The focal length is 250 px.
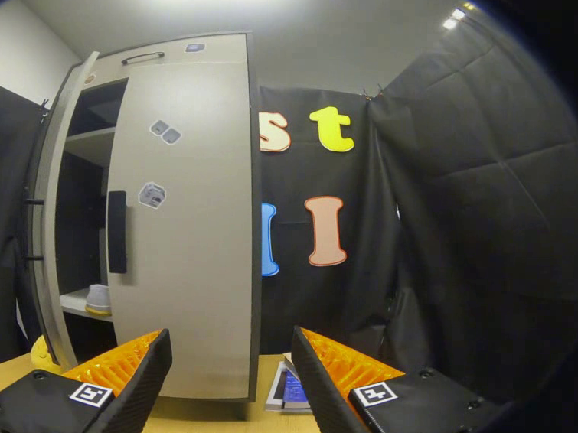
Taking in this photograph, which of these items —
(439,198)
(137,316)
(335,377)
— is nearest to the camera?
(335,377)

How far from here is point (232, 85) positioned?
0.403 meters

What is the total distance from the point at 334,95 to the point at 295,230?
83.8 cm

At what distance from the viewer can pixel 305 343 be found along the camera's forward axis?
0.121 metres

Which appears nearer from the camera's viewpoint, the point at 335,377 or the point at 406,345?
the point at 335,377

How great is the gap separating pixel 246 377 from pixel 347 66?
1.649 metres

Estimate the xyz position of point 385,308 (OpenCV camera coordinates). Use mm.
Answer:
(470, 463, 1001)

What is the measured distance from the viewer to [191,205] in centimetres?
36.2

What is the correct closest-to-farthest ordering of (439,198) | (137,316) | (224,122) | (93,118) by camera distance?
(137,316), (224,122), (93,118), (439,198)

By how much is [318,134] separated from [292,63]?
22.00 inches

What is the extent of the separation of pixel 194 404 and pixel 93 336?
1.218 feet

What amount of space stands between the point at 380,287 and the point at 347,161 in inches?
25.78

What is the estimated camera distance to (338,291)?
1006 mm

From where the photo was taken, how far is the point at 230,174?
1.261 ft

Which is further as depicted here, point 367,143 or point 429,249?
point 367,143

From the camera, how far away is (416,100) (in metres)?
0.798

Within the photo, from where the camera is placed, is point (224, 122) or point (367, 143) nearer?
point (224, 122)

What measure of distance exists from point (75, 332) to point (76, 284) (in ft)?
0.509

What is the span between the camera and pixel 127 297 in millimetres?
313

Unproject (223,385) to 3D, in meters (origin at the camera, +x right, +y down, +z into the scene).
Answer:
(-0.103, 0.361, 0.345)

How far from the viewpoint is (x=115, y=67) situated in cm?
38.2

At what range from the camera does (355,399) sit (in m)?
0.063

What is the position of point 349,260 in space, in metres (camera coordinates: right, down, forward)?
(0.269, 0.210, 1.029)
